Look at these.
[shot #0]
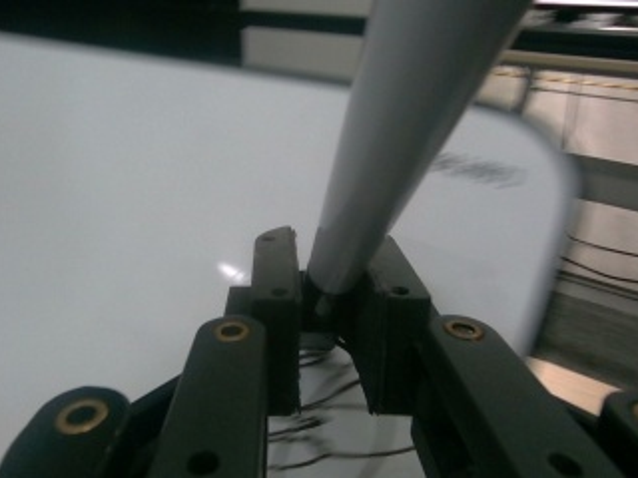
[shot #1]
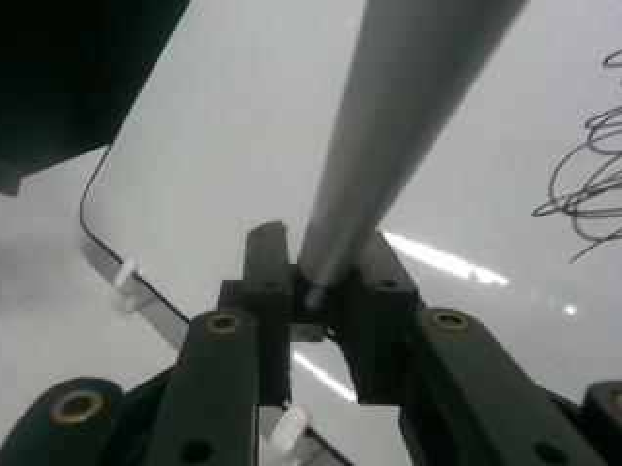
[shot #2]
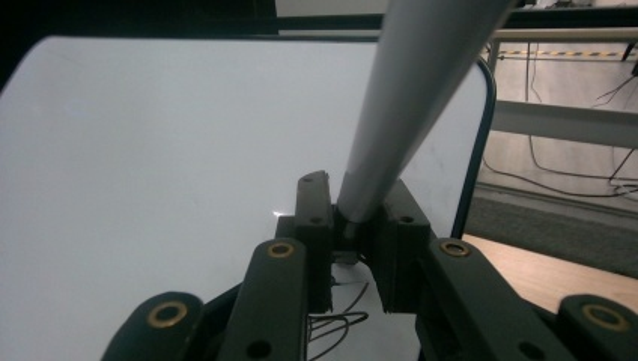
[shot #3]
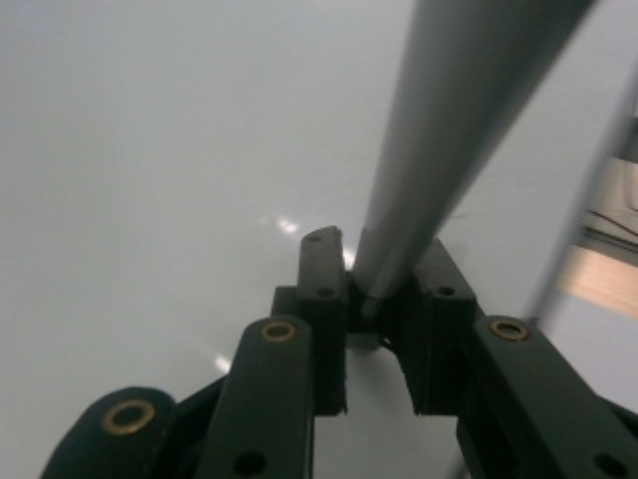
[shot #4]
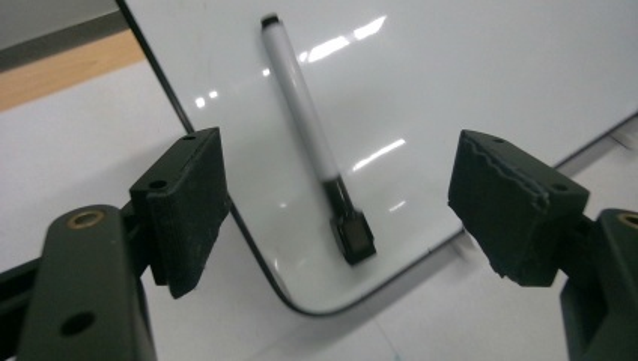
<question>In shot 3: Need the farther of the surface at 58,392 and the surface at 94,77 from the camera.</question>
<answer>the surface at 94,77</answer>
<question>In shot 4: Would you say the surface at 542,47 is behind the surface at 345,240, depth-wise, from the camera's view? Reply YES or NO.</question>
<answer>YES</answer>
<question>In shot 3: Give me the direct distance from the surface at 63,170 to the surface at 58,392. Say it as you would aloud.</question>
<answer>four inches</answer>
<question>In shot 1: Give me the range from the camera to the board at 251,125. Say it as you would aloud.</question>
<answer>eleven inches</answer>
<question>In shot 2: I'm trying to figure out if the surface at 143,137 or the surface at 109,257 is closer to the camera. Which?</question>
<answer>the surface at 109,257</answer>
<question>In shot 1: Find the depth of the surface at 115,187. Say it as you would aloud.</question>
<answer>thirteen inches</answer>
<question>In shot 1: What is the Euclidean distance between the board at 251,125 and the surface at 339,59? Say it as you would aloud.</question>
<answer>three inches</answer>
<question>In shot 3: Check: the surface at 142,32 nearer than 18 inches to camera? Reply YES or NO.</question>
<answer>YES</answer>
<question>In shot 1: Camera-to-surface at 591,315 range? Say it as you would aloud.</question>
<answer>six inches</answer>
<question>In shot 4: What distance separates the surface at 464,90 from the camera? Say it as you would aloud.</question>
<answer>seven inches</answer>
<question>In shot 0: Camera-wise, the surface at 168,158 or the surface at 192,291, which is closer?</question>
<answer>the surface at 192,291</answer>
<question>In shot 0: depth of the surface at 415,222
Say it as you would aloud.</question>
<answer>five inches</answer>
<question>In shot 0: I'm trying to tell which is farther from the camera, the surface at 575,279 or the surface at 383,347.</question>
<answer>the surface at 575,279</answer>
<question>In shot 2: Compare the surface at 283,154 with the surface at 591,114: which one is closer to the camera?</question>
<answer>the surface at 283,154</answer>
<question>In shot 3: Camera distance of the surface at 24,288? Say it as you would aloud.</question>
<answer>seven inches</answer>
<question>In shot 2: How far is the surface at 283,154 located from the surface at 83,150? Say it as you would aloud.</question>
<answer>six inches</answer>
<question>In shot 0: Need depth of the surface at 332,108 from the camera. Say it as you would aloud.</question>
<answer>six inches</answer>
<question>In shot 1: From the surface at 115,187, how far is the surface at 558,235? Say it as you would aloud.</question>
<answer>twelve inches</answer>
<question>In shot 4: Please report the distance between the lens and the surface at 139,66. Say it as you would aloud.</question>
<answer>thirteen inches</answer>
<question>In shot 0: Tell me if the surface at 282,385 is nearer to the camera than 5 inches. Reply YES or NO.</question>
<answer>YES</answer>
